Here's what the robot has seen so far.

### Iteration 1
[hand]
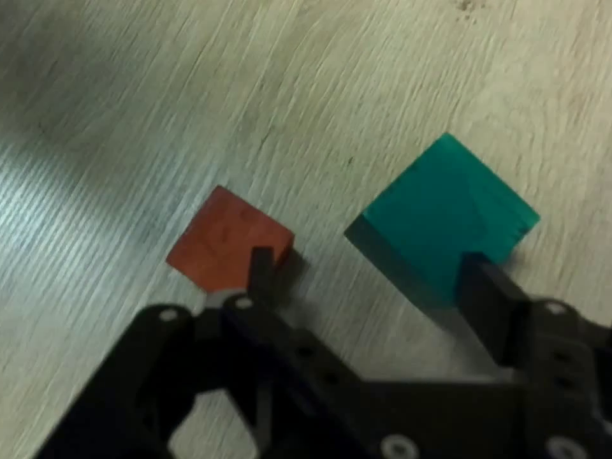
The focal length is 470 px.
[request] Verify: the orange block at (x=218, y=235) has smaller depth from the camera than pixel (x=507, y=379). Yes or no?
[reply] yes
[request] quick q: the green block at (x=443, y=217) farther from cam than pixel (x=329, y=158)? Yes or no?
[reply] no
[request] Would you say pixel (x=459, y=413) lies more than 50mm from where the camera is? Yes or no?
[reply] yes

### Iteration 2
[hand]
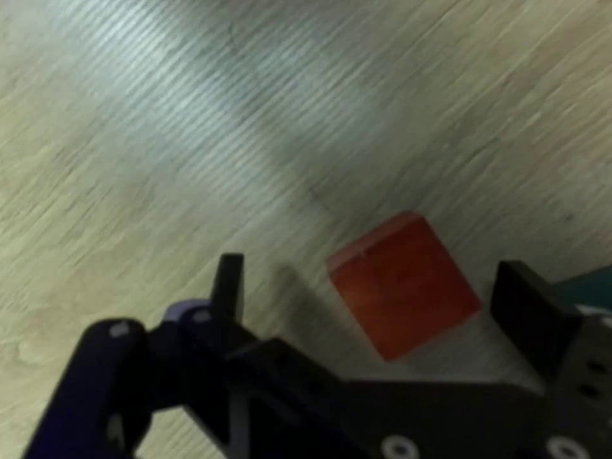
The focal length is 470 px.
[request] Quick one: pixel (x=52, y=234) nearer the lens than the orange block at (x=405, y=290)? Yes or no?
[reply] no
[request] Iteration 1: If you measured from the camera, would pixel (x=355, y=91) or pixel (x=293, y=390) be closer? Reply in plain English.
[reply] It's pixel (x=293, y=390).
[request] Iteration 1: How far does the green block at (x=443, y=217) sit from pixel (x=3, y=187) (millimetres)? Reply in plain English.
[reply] I'd say 208mm.
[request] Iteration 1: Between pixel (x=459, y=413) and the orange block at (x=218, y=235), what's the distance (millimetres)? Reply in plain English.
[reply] Somewhere around 120mm.
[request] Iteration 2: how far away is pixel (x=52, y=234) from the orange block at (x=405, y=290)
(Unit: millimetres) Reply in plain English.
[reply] 156mm
